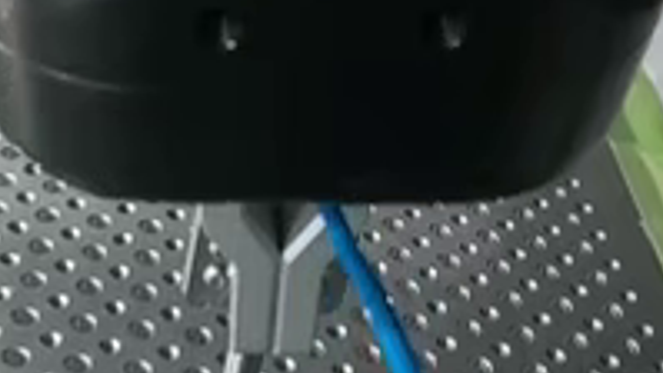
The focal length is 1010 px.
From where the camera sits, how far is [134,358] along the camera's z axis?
0.33 metres

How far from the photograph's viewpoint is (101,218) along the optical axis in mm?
389

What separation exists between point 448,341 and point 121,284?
0.12m

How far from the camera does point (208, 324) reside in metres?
0.35

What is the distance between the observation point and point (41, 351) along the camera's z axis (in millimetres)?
320

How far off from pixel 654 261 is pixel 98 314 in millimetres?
237

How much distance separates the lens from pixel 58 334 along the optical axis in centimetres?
32.9

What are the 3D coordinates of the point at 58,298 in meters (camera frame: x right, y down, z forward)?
(-0.095, 0.039, 0.345)

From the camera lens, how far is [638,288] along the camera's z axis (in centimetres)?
42.4

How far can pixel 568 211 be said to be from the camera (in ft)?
1.52

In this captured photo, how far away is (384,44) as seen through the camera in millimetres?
84

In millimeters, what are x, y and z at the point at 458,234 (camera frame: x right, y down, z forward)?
(52, 20, 428)

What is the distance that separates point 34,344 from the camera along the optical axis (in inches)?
12.67

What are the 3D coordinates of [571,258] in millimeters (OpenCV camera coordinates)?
(98, 30, 432)
